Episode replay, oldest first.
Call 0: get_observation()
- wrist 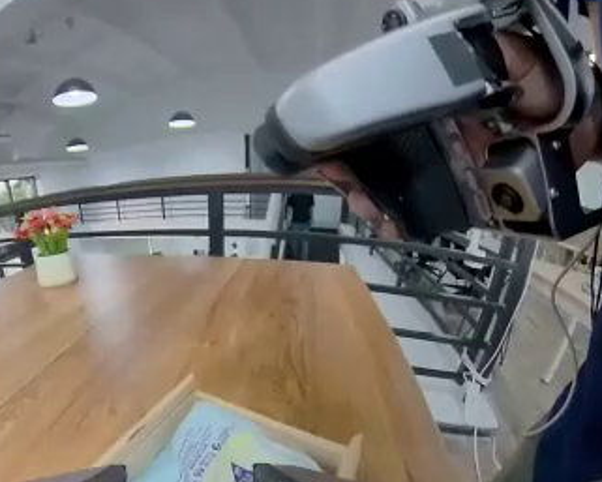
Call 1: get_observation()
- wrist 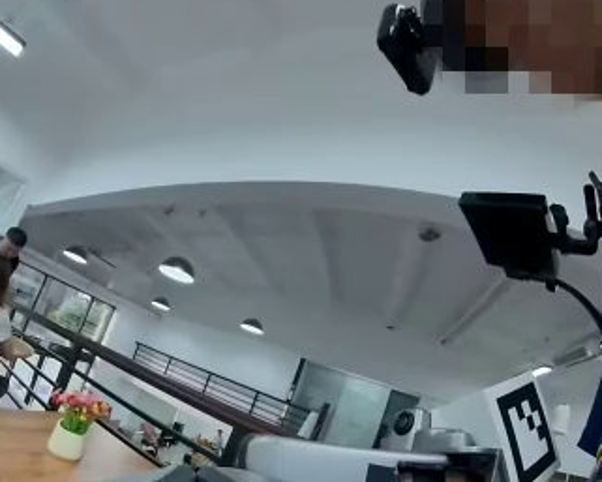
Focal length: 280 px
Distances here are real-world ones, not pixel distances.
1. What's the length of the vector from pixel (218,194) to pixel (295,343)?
513.3 cm
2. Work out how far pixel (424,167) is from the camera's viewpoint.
149.1 cm
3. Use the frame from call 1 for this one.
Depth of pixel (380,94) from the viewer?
186.6 cm
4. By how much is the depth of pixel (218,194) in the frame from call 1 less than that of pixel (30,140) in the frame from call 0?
229.3 cm
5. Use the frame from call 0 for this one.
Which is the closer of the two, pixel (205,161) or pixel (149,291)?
pixel (149,291)
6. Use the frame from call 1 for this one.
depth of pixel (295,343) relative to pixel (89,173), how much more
389.9 cm
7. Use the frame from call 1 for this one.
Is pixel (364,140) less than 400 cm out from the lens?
yes
